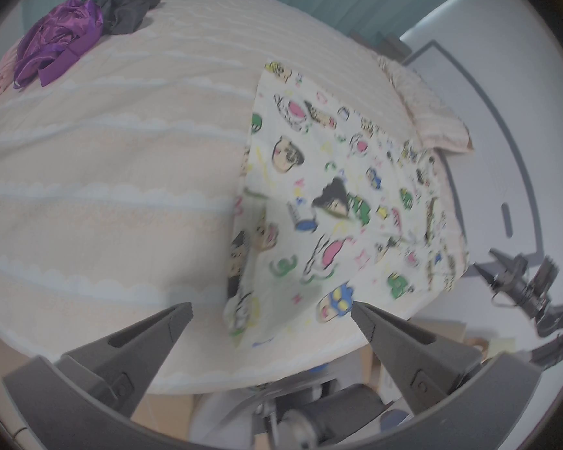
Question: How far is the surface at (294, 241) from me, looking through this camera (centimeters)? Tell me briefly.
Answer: Around 15.4 centimeters.

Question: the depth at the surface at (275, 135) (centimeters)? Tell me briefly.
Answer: About 17.9 centimeters from the camera.

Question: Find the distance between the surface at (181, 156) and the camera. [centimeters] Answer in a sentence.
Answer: It's roughly 13.2 centimeters from the lens.

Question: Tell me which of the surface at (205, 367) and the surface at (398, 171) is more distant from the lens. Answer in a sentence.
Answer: It's the surface at (398, 171).

